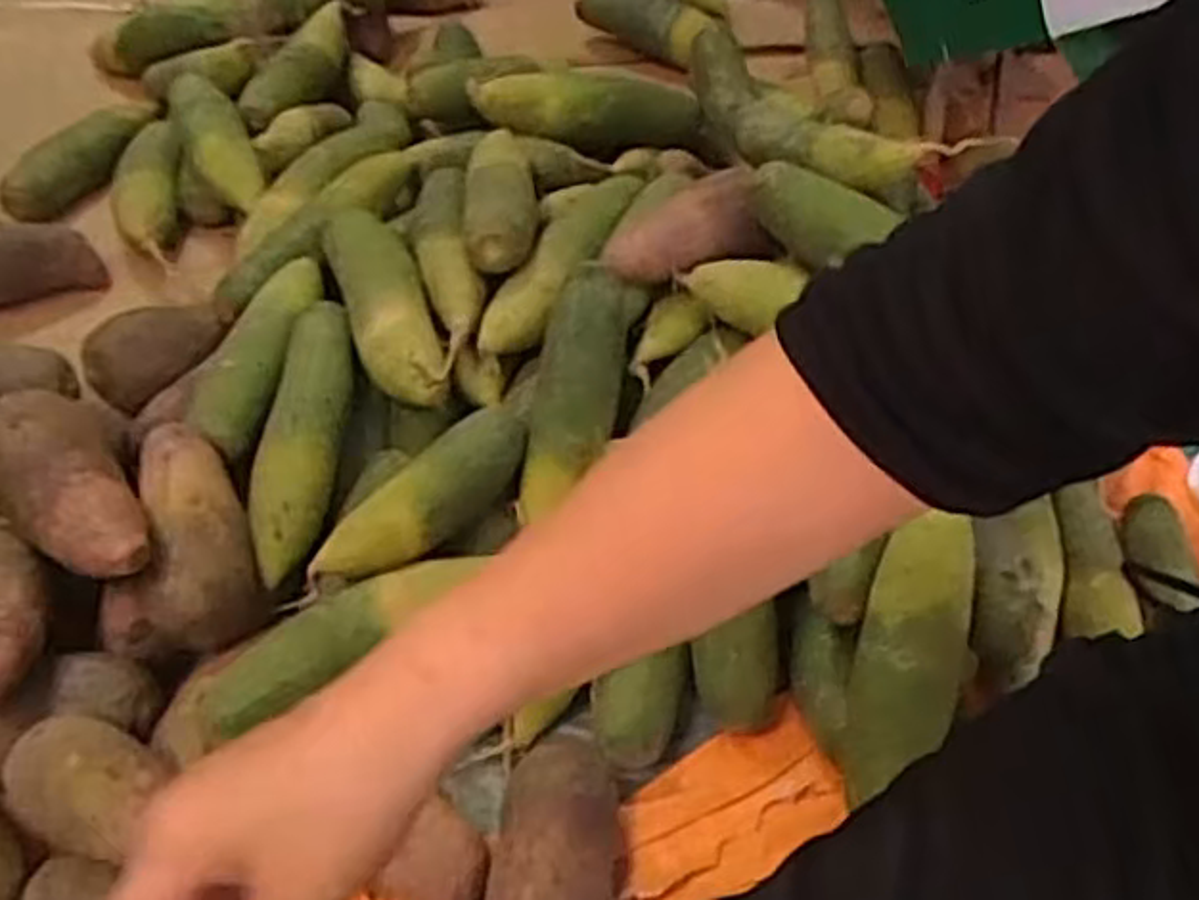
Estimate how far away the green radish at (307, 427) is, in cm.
78.3
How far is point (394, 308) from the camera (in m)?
0.813
